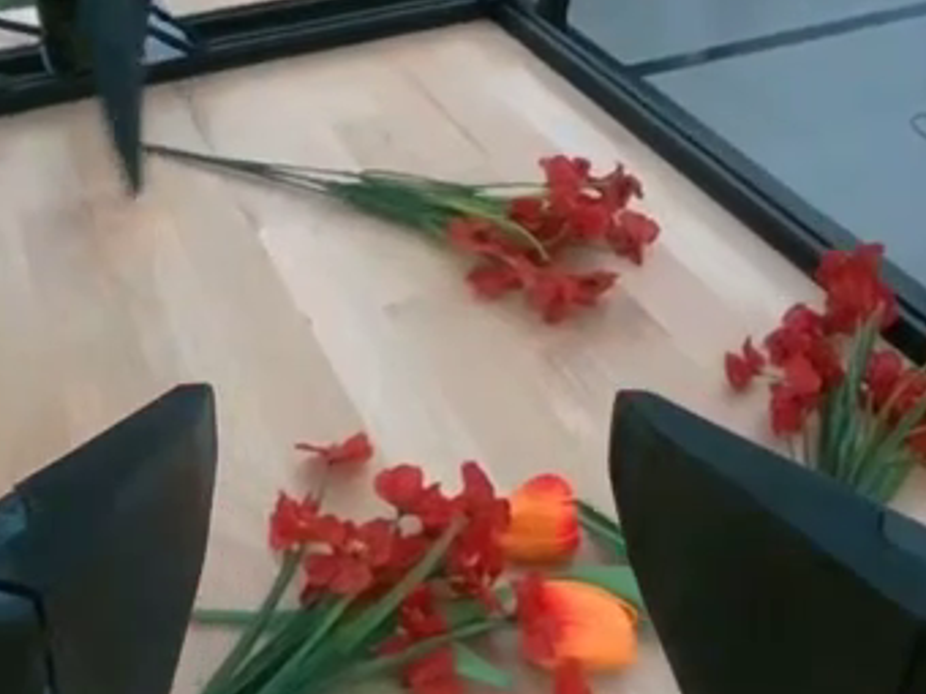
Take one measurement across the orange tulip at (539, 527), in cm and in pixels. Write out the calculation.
True size ≈ 3.6 cm
Edge pixels: (539, 477), (539, 562)
Apparent size = 562 − 477 = 85 px
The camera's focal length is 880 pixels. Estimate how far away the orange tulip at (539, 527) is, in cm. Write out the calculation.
Depth = focal length × true size / apparent size = 880 × 3.6 / 85 = 37.3 cm
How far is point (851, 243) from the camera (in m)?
0.527
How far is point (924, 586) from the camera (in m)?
0.061
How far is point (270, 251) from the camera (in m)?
0.559
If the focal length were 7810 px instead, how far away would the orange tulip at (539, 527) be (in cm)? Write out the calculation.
Depth = focal length × true size / apparent size = 7810 × 3.6 / 85 = 330.8 cm
